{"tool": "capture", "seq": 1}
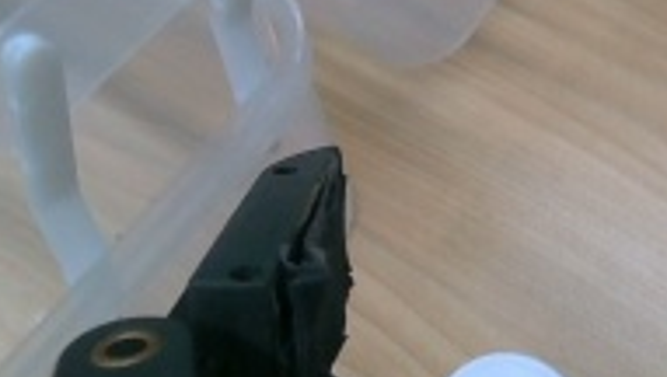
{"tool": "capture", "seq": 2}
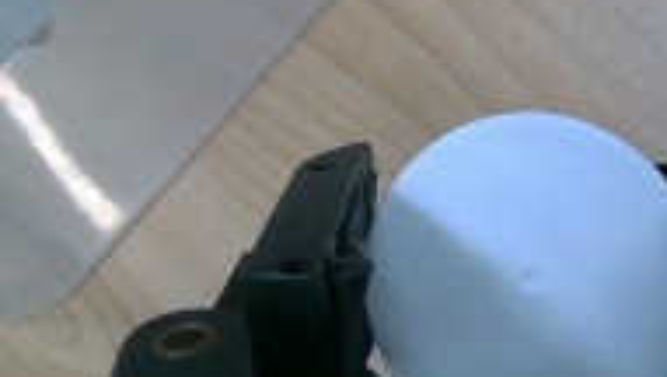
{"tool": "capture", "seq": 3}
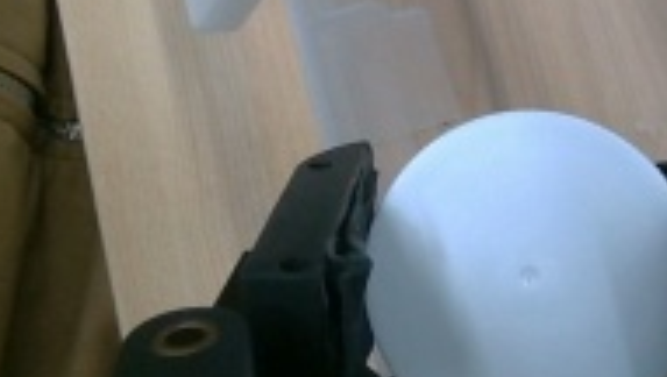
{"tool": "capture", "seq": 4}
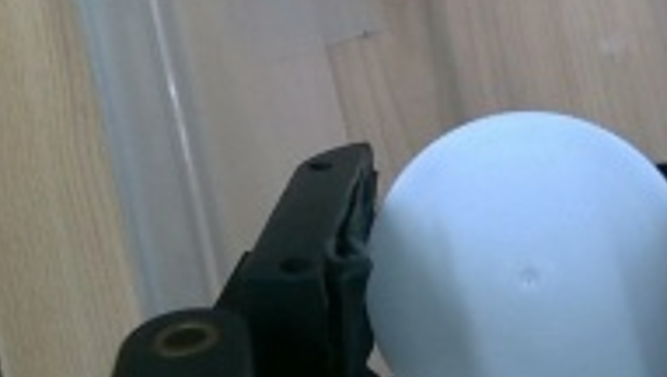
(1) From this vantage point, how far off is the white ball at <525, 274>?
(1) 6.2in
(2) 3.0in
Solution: 2
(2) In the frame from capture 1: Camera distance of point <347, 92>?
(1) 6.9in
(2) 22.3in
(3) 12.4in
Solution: 3
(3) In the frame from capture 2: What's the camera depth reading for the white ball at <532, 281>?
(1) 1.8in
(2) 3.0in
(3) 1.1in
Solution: 2
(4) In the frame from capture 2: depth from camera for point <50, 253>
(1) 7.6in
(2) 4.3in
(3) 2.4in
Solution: 1
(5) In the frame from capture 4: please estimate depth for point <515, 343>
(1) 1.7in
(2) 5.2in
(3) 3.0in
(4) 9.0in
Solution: 3
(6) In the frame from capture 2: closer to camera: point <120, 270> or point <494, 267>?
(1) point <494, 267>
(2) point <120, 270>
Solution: 1
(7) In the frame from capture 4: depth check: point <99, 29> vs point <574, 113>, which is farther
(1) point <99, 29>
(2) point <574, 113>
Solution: 1
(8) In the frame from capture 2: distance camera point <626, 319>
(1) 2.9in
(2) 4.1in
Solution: 1
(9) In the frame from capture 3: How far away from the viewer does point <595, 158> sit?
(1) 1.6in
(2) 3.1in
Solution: 2
